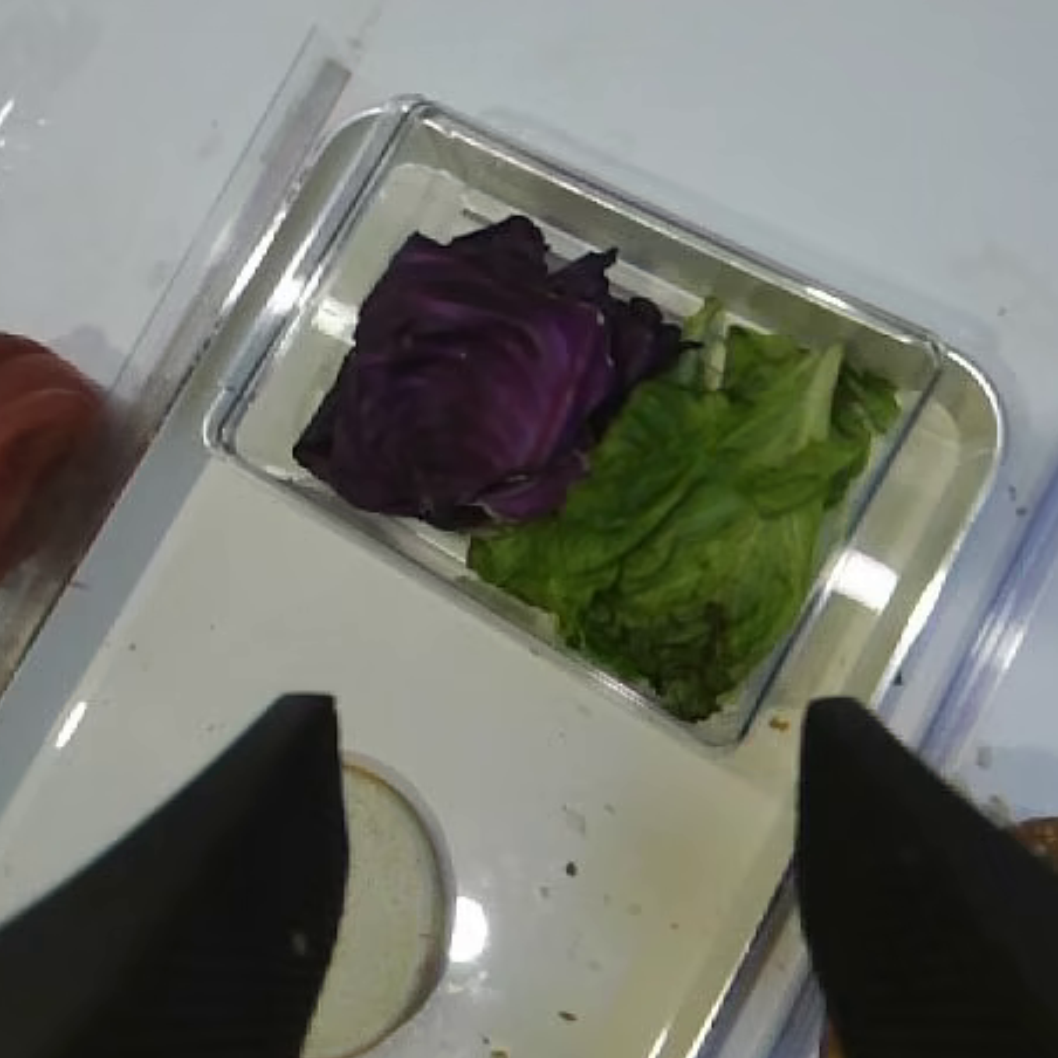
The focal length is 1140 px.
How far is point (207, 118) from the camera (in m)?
0.452
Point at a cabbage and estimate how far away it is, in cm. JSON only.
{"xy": [490, 363], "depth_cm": 36.2}
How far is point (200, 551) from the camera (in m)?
0.414
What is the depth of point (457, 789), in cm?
37.6
